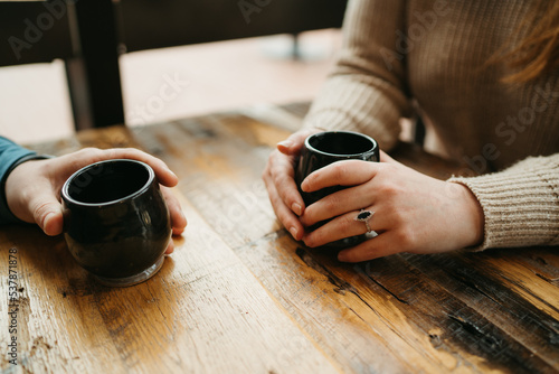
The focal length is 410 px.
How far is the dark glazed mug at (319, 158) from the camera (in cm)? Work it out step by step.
Edges: (337, 130), (337, 247)
Physical size ~ 18.2 cm
Apparent size = 247 - 130 = 117 px
Distance = focal length * physical size / apparent size = 410 * 18.2 / 117 = 63.8 cm
